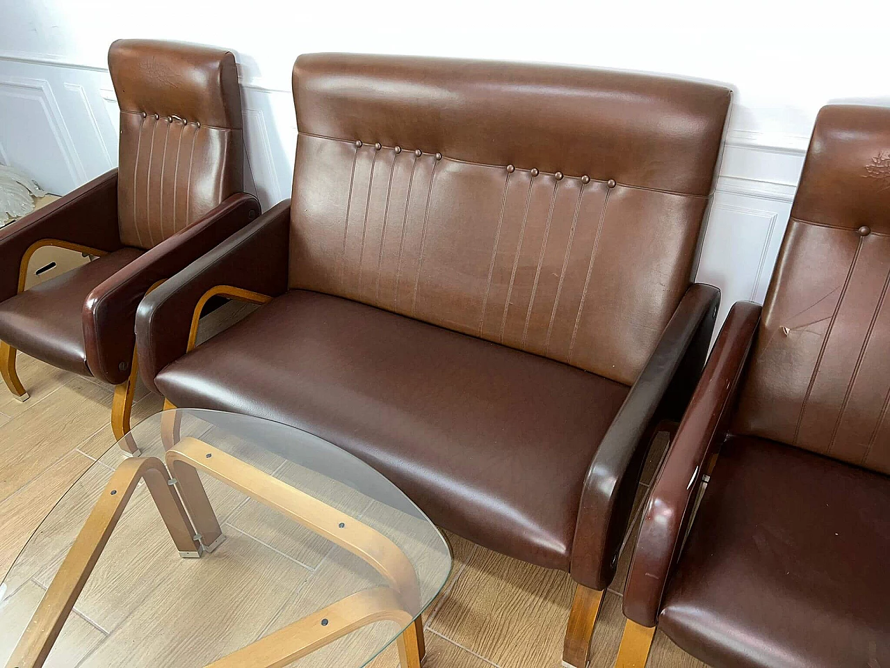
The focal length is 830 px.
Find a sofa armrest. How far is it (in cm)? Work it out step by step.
Pixel: (688, 465)
Opposite edges: (632, 617), (747, 302)
Apparent size = √((747 - 632)² + (617 - 302)²) = 335 px
Actual size ≈ 57.6 cm
Depth = focal length × actual size / apparent size = 830 × 57.6 / 335 = 142.7 cm
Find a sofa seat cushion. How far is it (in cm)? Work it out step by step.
Pixel: (419, 412)
Opposite edges: (209, 340), (583, 472)
Apparent size = √((583 - 209)² + (472 - 340)²) = 397 px
Actual size ≈ 86.7 cm
Depth = focal length × actual size / apparent size = 830 × 86.7 / 397 = 181.3 cm
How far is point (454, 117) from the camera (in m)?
1.916
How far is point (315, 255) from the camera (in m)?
2.219
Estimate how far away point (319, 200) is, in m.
2.180
